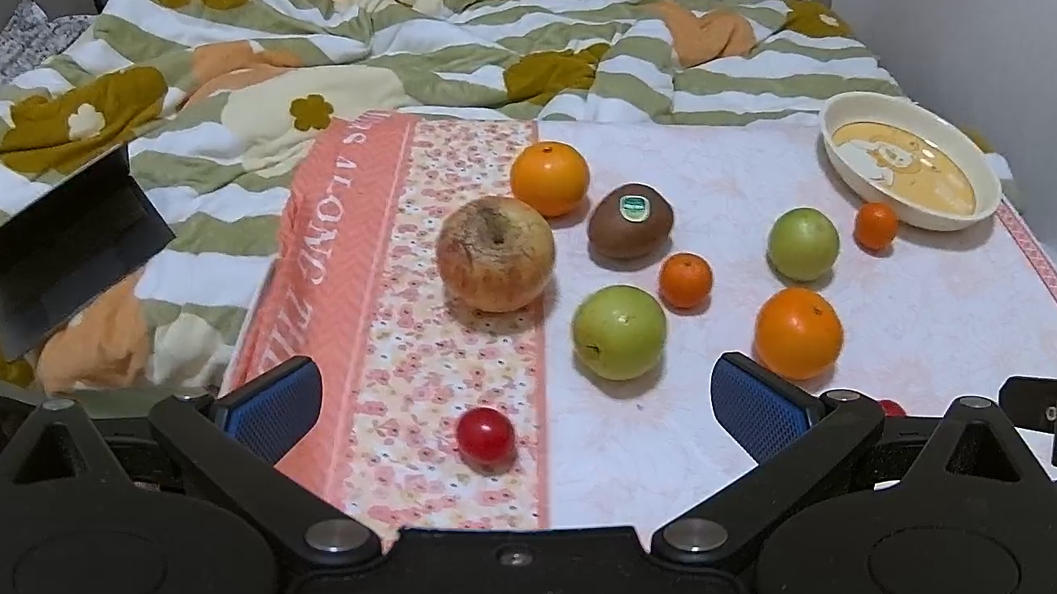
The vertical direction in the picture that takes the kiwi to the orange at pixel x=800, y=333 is down.
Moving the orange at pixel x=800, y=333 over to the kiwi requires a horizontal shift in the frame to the left.
